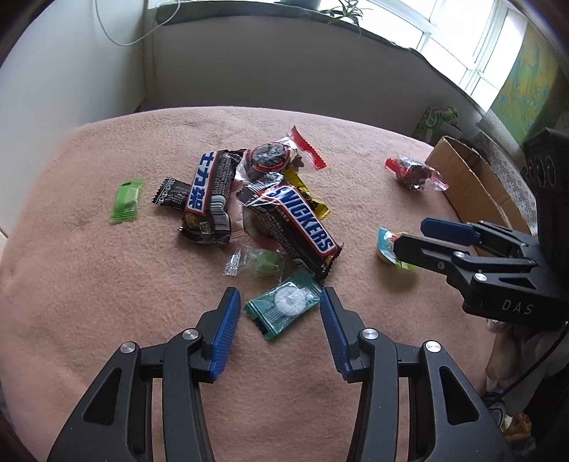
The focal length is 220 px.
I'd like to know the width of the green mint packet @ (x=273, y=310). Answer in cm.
Around 2.3 cm across.
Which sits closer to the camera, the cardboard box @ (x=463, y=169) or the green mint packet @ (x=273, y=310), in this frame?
That's the green mint packet.
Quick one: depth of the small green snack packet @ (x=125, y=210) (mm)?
139 mm.
